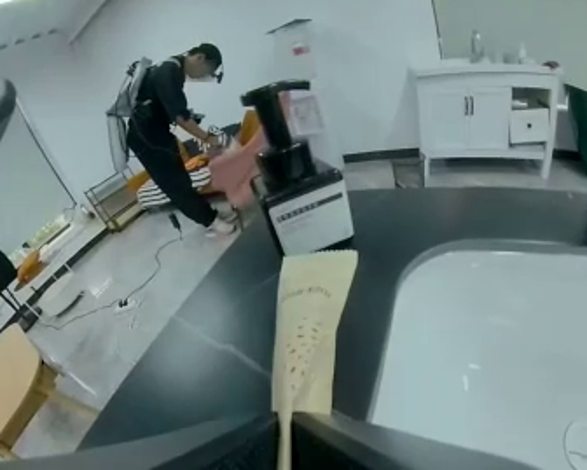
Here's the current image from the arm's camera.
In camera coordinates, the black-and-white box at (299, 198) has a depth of 0.217 metres.
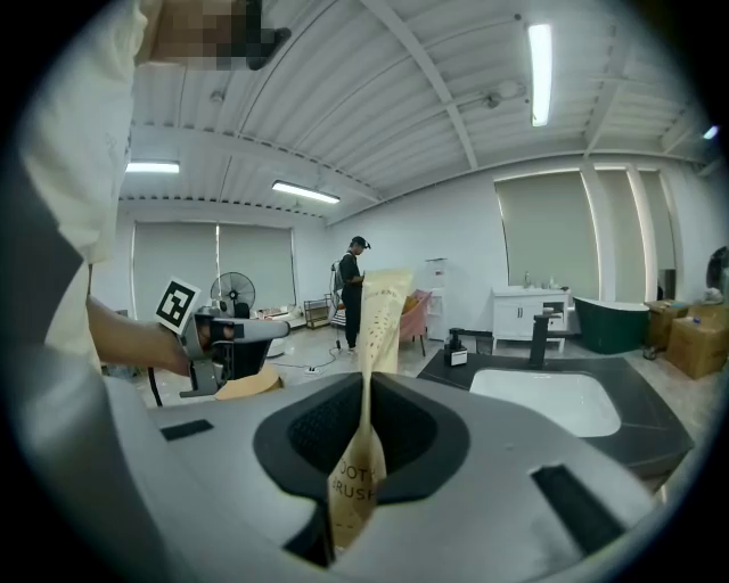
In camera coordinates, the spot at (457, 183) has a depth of 2.528 metres.
